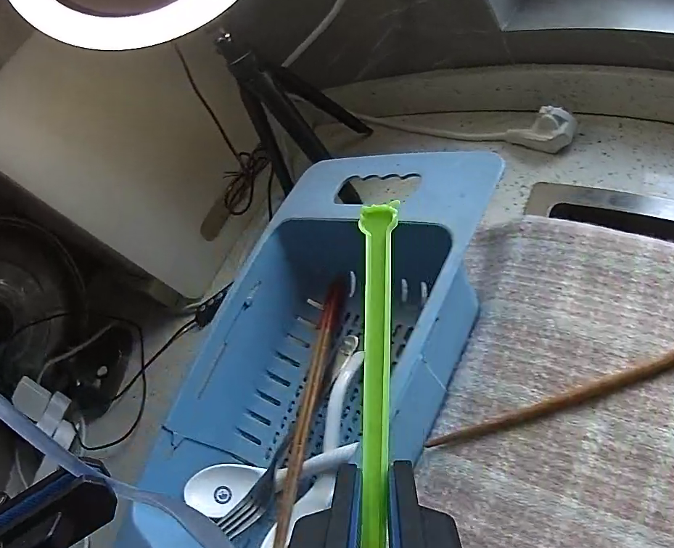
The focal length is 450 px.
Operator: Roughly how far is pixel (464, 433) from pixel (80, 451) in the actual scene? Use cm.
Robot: 52.3 centimetres.
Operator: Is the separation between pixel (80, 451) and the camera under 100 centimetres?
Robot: Yep.
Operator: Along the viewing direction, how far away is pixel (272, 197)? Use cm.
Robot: 52.5 centimetres.
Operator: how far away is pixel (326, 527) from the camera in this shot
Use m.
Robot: 0.084 metres.
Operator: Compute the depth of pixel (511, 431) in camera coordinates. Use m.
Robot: 0.212 metres.
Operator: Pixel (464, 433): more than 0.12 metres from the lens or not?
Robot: Yep.
